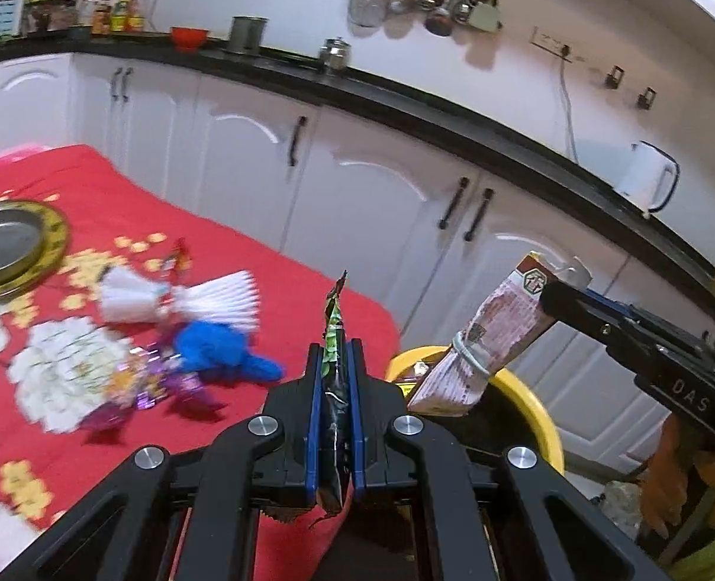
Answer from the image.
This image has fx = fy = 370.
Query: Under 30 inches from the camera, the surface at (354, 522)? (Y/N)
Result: Y.
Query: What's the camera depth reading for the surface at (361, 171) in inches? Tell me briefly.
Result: Measured from the camera, the surface at (361, 171) is 31.1 inches away.
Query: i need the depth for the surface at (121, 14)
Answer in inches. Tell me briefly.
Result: The z-distance from the camera to the surface at (121, 14) is 43.8 inches.
